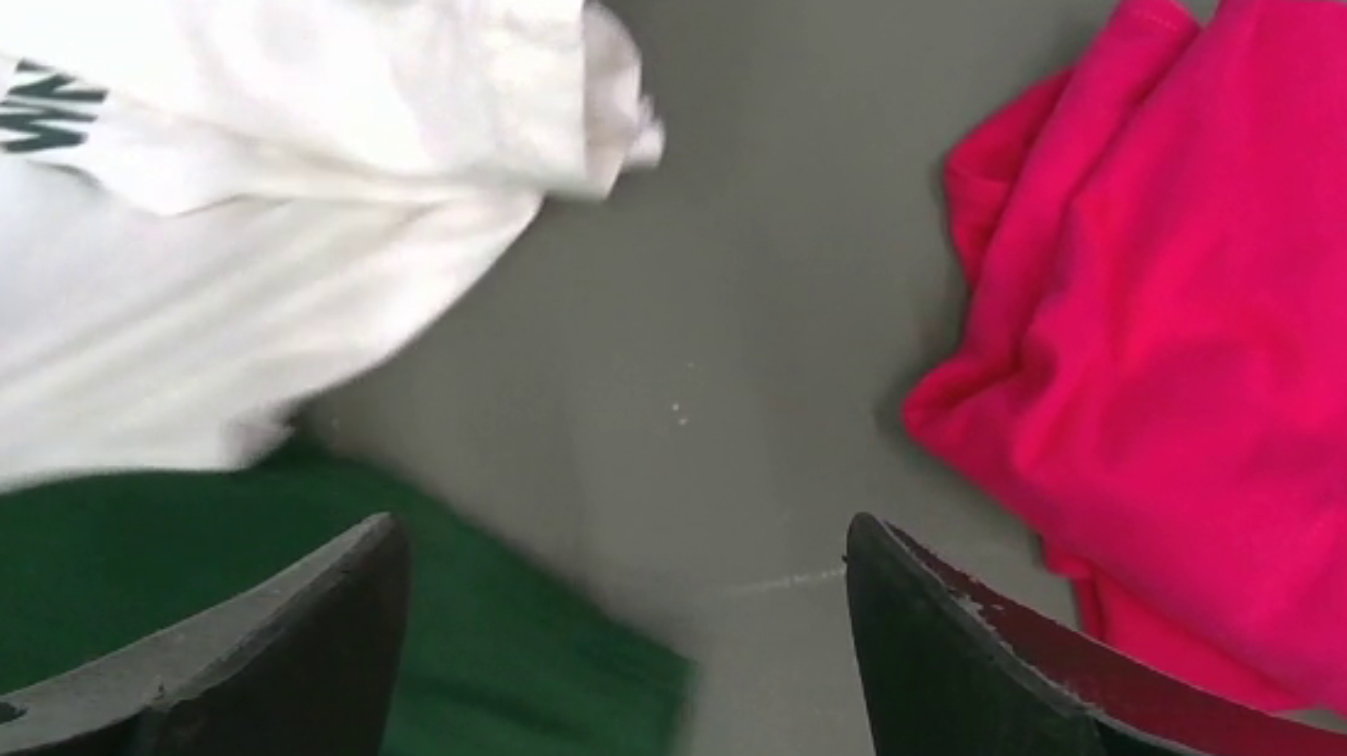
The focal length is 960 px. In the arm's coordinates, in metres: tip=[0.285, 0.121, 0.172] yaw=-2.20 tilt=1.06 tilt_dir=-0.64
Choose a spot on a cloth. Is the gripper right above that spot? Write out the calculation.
Cloth: at (1184, 384)
Where the gripper would land: (619, 561)
Error right in the picture ≈ 0.160 m
Error up in the picture ≈ 0.049 m
Picture right, in the arm's axes = (cos(yaw), sin(yaw)) = (cos(-2.20), sin(-2.20)) = (-0.589, -0.808)
Picture up, in the arm's axes = (-sin(yaw), cos(yaw)) = (0.808, -0.589)
Move = error right * picture right + error up * picture up = 0.160 * (-0.589, -0.808) + 0.049 * (0.808, -0.589) = (-0.055, -0.158) m
Target = tip + move = (0.285, 0.121) + (-0.055, -0.158) = (0.230, -0.037) m
Distance to move = sqrt((-0.055)^2 + (-0.158)^2) = 0.167 m
Lined up (within 0.02 m)? 0.167 >= 0.02, so no
